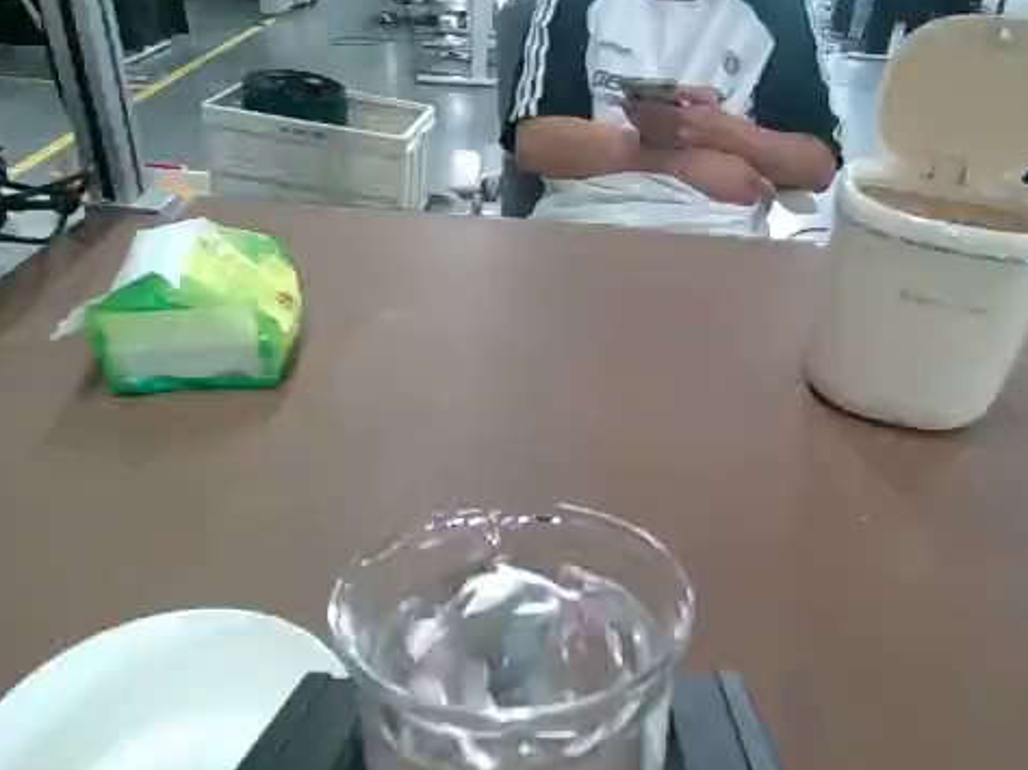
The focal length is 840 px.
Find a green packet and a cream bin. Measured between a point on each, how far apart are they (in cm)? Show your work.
Green packet: at (202, 302), depth: about 47.8 cm
Cream bin: at (944, 252), depth: about 45.8 cm
Offset in the image plane: about 41.6 cm
Depth offset = 47.8 - 45.8 = 2.0 cm
Distance = sqrt(offset in the image plane^2 + depth offset^2) = sqrt(41.6^2 + 2.0^2) = 41.6 cm
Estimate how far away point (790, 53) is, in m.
1.270
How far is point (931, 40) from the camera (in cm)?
47.8
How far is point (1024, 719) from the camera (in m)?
0.351
